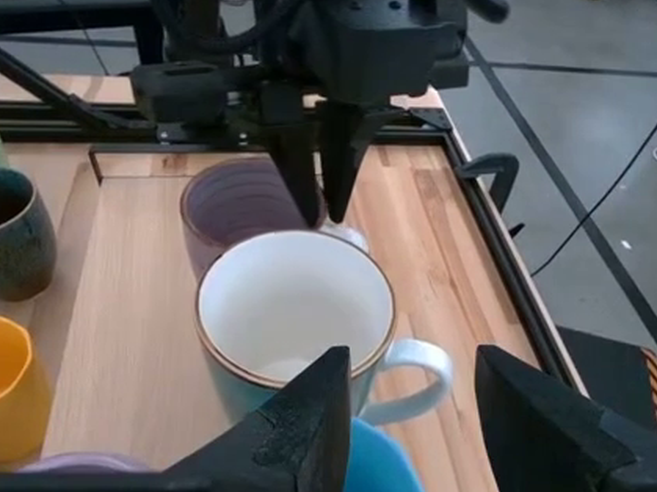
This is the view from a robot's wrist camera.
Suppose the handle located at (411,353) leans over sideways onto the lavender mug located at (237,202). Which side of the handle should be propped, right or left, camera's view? Left
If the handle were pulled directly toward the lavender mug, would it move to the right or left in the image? Left
